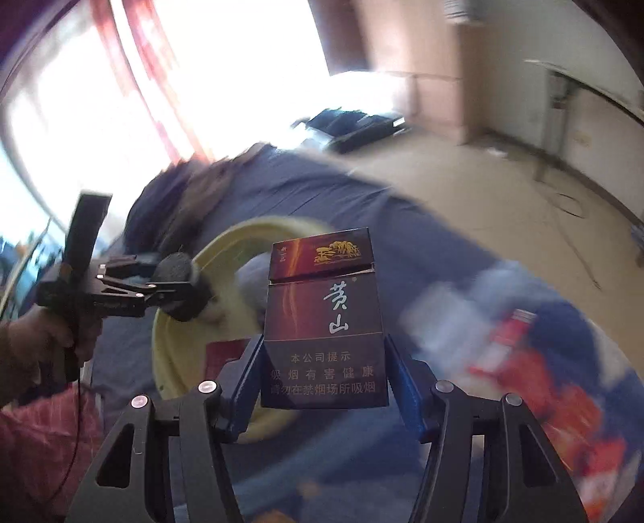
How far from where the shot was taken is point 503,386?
0.551ft

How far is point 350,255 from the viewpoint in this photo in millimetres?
120

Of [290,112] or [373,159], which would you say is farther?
[290,112]

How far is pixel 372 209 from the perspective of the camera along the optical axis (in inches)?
17.65

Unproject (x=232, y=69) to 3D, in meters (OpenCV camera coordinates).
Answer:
(-0.766, -1.730, 1.511)

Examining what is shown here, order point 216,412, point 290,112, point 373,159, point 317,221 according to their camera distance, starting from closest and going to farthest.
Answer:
point 216,412 → point 317,221 → point 373,159 → point 290,112

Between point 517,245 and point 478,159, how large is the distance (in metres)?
0.776

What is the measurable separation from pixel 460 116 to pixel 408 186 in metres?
0.720

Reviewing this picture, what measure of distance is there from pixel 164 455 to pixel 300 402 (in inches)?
2.32

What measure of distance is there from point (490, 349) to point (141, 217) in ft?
2.590

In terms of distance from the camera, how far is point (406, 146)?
61.59 inches

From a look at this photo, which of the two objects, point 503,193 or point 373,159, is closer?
point 503,193

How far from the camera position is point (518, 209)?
3.295ft

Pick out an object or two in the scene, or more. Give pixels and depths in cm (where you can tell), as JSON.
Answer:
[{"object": "dark red cigarette pack", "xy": [324, 318], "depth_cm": 10.8}, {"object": "basin", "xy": [169, 354]}]

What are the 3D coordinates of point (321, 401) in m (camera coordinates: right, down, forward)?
(-0.001, 0.051, 0.094)

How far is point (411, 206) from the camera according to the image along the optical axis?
42.6cm

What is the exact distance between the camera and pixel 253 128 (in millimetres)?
1981

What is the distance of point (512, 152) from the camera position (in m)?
1.314
